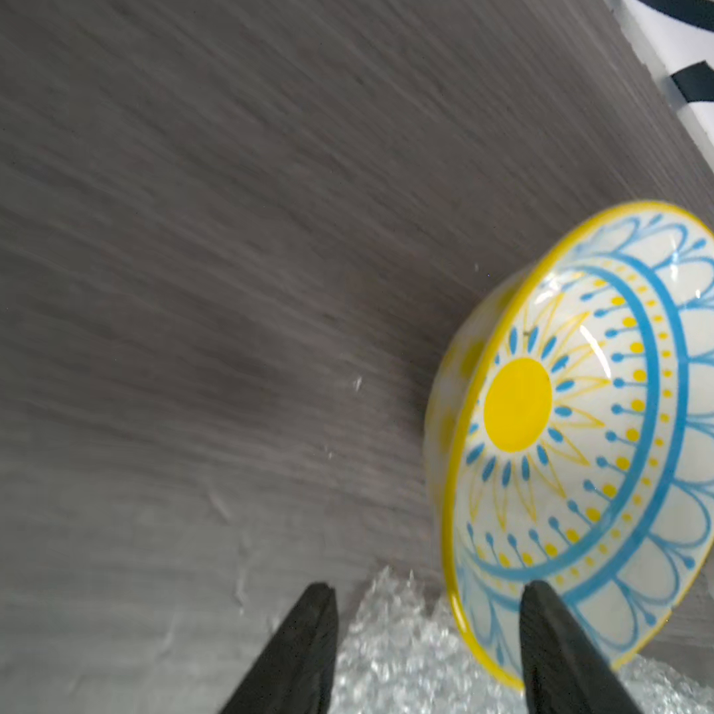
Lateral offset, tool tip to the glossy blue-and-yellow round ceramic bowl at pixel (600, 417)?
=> Right by 6.6 centimeters
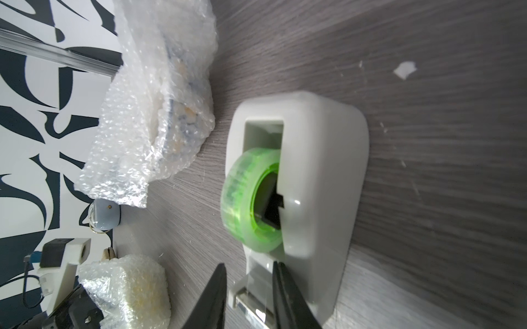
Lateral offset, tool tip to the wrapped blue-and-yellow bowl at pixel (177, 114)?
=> Left by 6.1 centimeters
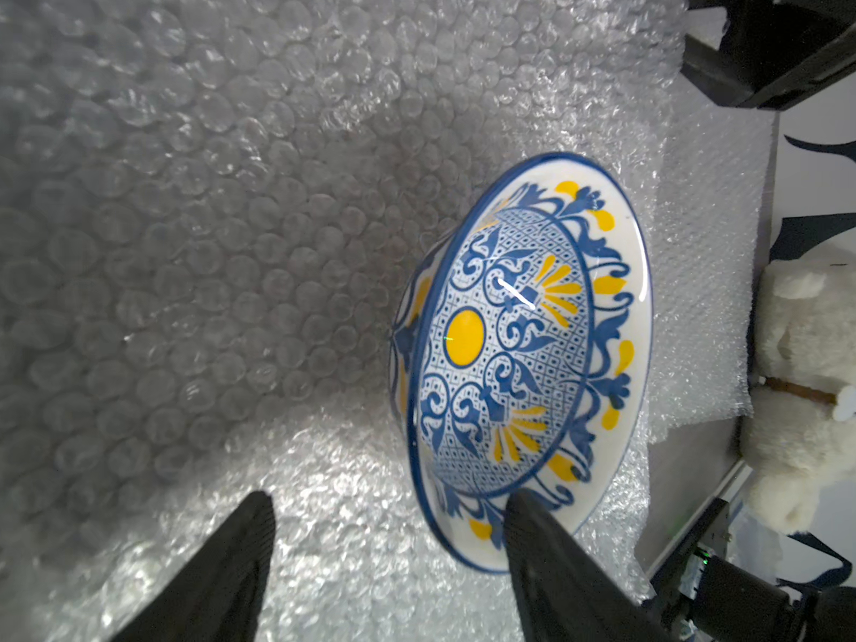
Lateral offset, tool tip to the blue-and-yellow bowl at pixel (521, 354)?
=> Right by 6.2 centimeters
